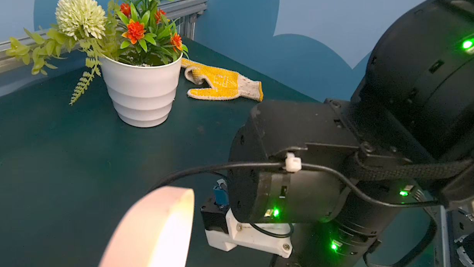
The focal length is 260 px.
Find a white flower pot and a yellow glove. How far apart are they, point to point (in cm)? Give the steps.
White flower pot: pixel (140, 88), depth ≈ 38.8 cm
Yellow glove: pixel (231, 85), depth ≈ 58.7 cm
Offset in the image plane ≈ 15.0 cm
Depth offset = 58.7 - 38.8 = 19.9 cm
Total distance = sqrt(offset in the image plane^2 + depth offset^2) = sqrt(15.0^2 + 19.9^2) = 24.9 cm
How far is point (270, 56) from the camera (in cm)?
70.4
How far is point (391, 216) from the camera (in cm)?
16.3
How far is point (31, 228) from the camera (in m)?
0.308
